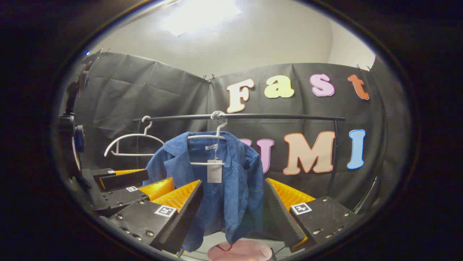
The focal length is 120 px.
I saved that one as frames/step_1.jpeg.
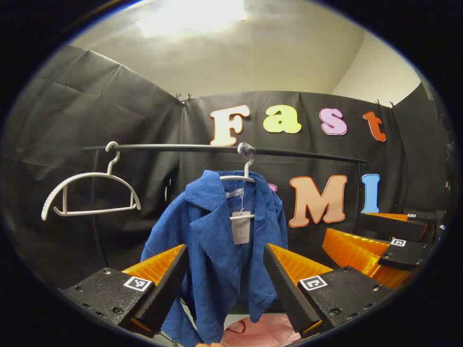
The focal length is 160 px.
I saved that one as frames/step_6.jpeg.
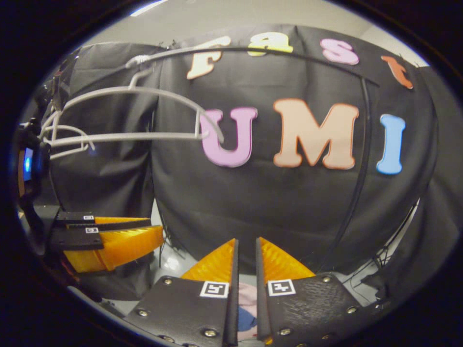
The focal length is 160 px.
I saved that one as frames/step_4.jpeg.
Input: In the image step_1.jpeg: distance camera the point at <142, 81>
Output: Approx. 0.609 m
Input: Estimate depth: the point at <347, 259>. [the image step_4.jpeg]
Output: Approx. 0.666 m
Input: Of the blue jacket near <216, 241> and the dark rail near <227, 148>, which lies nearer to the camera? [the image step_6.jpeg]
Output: The blue jacket
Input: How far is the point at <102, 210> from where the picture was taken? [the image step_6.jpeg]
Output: Approx. 0.248 m
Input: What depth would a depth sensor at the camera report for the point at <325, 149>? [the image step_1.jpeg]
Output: Approx. 0.545 m
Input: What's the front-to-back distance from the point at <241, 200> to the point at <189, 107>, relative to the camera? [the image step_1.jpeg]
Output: Approx. 0.645 m
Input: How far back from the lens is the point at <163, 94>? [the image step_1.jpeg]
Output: Approx. 0.765 m
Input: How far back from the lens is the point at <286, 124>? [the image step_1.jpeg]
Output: Approx. 0.715 m
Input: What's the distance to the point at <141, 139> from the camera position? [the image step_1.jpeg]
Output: Approx. 0.658 m
